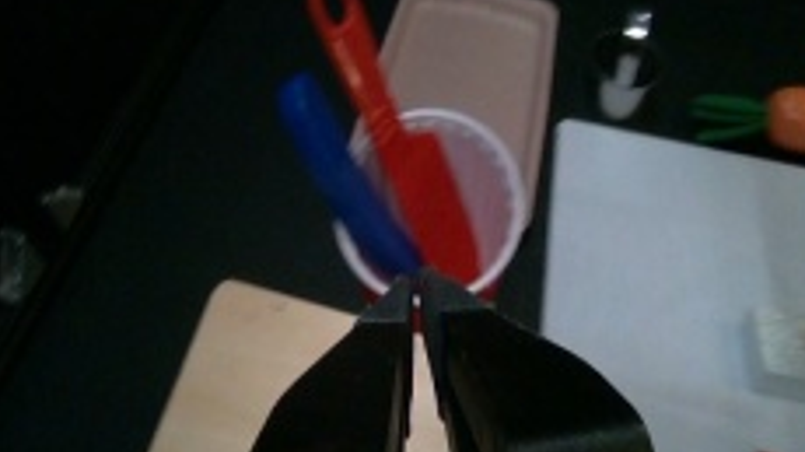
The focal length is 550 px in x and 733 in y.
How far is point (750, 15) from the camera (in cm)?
53.4
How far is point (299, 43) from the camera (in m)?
0.54
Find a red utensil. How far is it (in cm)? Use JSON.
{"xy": [418, 166], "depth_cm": 34.1}
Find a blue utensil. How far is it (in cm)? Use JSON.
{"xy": [309, 113], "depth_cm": 27.5}
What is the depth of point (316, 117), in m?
0.28
